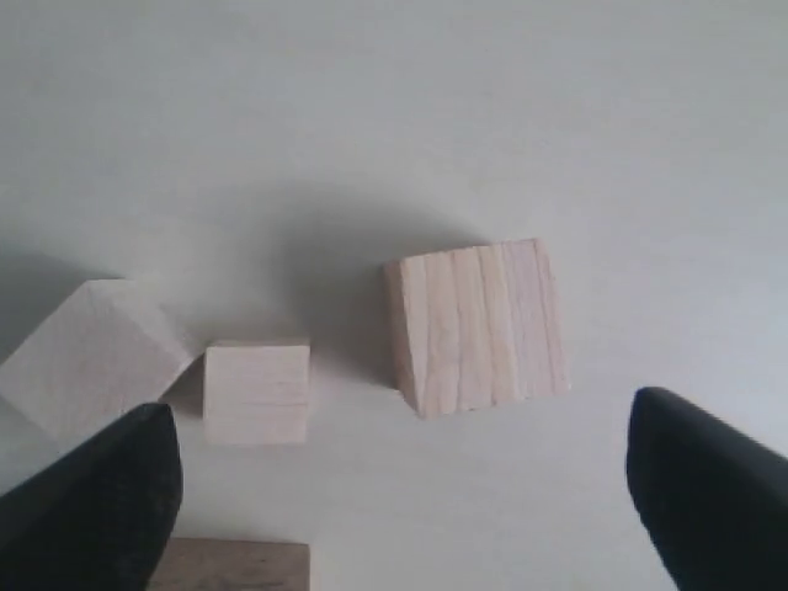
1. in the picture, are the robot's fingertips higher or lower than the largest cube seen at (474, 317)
In the picture, the robot's fingertips appear lower than the largest cube seen at (474, 317).
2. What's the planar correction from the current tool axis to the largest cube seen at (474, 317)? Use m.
In the tool frame, pointing the fingers straight at the largest cube seen at (474, 317) calls for a shift of 0.031 metres to the right and 0.022 metres down.
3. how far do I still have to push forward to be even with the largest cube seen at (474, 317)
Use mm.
Ignoring sideways offset, the largest cube seen at (474, 317) is ahead of the fingertips along the gripper's axis by 107 millimetres.
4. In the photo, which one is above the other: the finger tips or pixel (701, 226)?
In the photo, pixel (701, 226) is above the finger tips.
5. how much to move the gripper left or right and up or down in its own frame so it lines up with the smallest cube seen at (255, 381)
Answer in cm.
The sideways and vertical offset from the gripper's axis to the smallest cube seen at (255, 381) is 5.5 centimetres to the left and 5.2 centimetres down.
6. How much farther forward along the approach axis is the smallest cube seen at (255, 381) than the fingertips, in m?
In the pointing direction, the distance still to close between the jaws and the smallest cube seen at (255, 381) is 0.111 metres.
